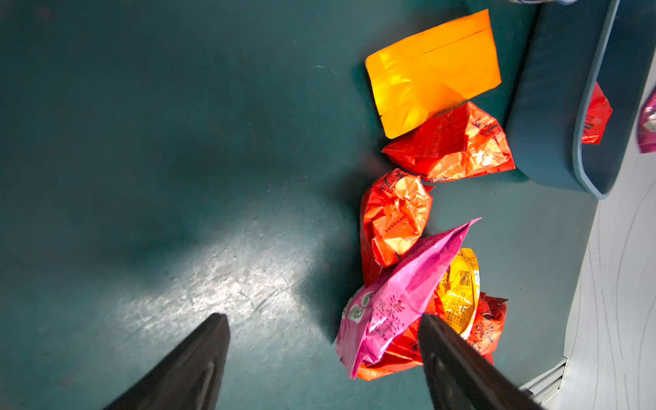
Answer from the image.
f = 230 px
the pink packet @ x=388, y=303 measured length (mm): 120
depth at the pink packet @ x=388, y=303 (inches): 5.8
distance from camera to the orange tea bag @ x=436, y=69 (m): 0.164
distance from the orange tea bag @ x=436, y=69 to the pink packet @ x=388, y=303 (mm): 156
